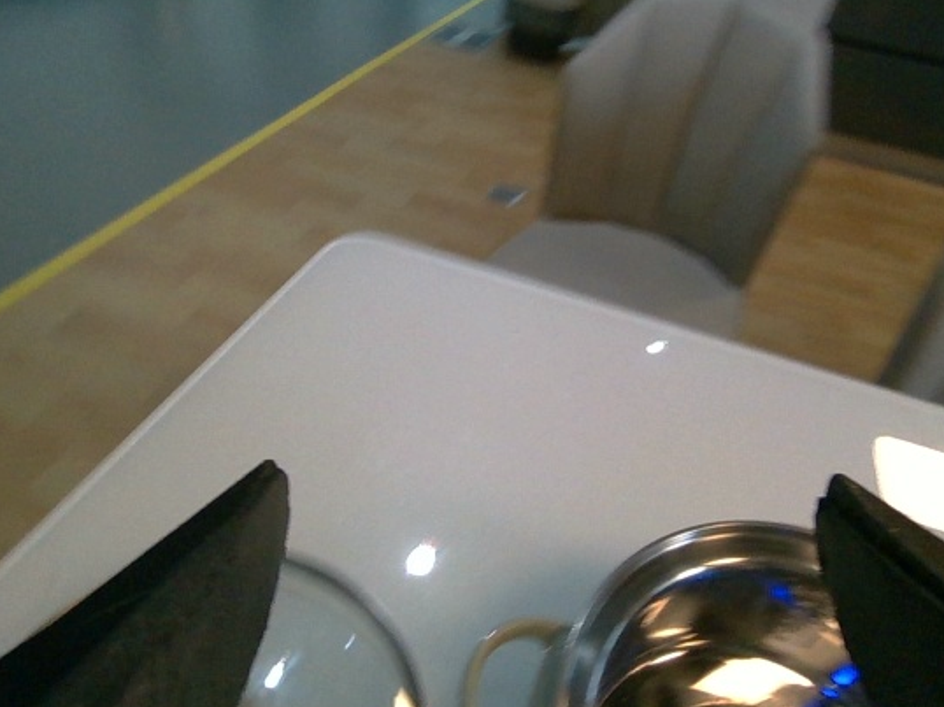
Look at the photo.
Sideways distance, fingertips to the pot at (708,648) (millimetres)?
Right: 105 millimetres.
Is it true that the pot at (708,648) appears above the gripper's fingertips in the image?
No.
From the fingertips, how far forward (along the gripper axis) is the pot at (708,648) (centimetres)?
15.3 centimetres.
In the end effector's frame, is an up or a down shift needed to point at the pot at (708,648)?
Down.
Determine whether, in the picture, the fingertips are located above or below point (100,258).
Below.
